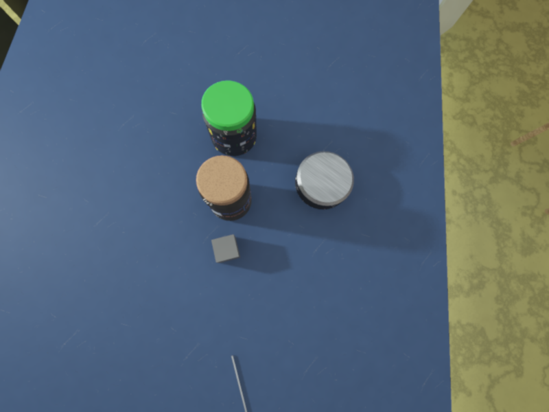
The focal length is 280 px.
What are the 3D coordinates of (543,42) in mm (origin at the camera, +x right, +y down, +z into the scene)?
(1581, -959, 1644)

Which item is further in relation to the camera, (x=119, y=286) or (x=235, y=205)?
(x=119, y=286)

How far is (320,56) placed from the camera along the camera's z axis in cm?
50.0

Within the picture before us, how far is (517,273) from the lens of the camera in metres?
1.320

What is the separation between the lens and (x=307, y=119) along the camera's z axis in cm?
47.0

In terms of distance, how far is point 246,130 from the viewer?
0.381 metres

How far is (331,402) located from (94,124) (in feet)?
1.782

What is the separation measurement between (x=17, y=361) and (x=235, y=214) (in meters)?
0.344

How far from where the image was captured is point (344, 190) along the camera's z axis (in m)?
0.407

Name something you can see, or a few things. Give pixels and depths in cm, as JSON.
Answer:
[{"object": "cube", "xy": [226, 248], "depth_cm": 38.3}, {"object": "can", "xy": [324, 180], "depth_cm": 41.0}, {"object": "jar", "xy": [230, 117], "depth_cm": 35.9}]

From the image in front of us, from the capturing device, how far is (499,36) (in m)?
1.640

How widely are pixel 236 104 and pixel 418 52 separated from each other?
378 millimetres

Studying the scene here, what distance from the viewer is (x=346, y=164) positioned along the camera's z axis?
16.42 inches

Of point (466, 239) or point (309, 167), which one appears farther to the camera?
point (466, 239)

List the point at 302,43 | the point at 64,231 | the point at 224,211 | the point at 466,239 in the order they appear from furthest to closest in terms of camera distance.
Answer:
the point at 466,239, the point at 302,43, the point at 64,231, the point at 224,211

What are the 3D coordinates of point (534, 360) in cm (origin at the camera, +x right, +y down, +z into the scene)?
(115.0, 68.3, 123.4)

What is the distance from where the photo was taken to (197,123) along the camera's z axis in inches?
18.08

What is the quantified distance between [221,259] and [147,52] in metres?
0.386
